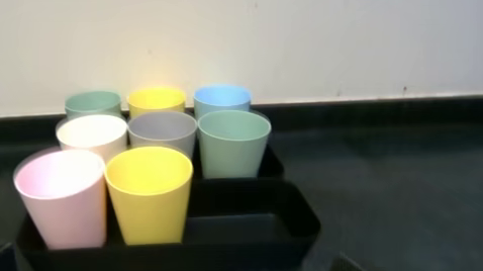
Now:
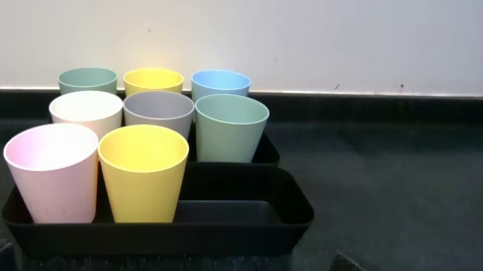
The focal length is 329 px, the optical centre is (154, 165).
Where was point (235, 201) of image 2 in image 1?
[243, 215]
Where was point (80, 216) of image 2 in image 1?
[91, 241]
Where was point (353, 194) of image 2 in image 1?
[360, 202]
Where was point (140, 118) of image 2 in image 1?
[145, 140]
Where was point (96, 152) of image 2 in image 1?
[103, 177]
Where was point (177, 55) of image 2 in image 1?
[178, 73]
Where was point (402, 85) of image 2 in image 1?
[405, 88]
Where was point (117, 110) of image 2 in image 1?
[122, 133]
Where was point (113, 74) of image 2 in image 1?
[117, 96]
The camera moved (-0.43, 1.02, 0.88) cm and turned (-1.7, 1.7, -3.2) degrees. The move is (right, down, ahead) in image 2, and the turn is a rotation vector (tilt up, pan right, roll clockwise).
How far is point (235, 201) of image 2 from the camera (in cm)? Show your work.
Same point in image 1: (243, 215)
Lens distortion: small
With the camera's turn undone = (243, 215) rotated by (1.7, -1.7, 3.2) degrees = (230, 209)
Disparity in y = 209 - 201 = 8 px, too small to triangulate
Depth ≈ 34.7 cm
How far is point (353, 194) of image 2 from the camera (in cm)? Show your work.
Same point in image 1: (360, 202)
Lens distortion: small
With the camera's turn undone = (360, 202) rotated by (1.7, -1.7, 3.2) degrees = (344, 203)
Disparity in x = 344 - 353 = -9 px, too small to triangulate
Depth ≈ 36.5 cm
